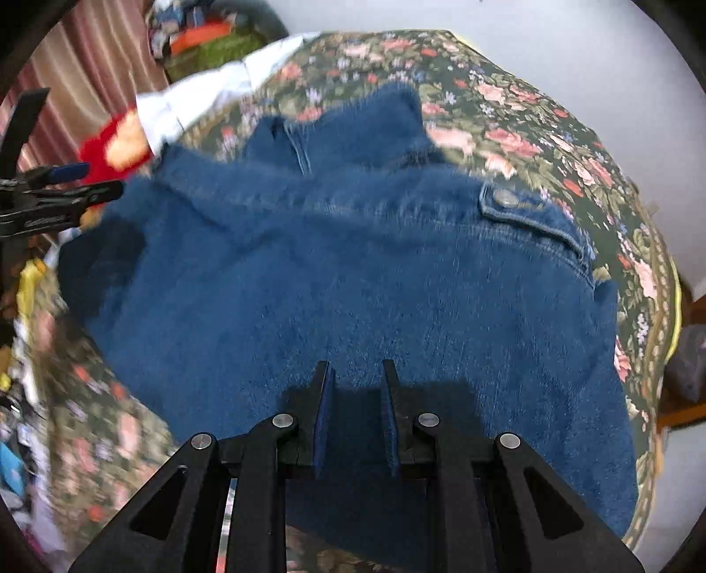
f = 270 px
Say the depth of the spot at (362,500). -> 0.100 meters
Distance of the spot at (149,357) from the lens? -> 0.156 meters
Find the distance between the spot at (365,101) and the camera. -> 0.181 meters
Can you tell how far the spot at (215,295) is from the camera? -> 0.168 meters
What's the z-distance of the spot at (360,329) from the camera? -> 0.137 meters
